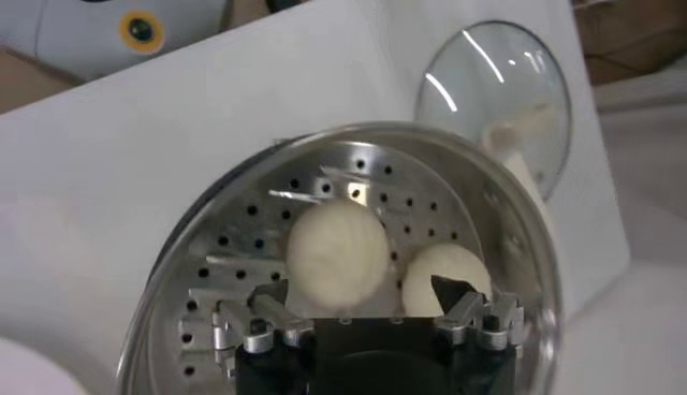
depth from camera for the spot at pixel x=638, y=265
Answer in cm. 65.4 centimeters
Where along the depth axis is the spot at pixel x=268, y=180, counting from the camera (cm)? 24.8 centimeters
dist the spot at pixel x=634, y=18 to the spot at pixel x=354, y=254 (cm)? 143.9 centimeters
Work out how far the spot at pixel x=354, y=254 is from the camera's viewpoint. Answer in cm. 23.2 centimeters
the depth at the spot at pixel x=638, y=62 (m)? 1.154 meters
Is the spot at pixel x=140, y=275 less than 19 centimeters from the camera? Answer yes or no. no
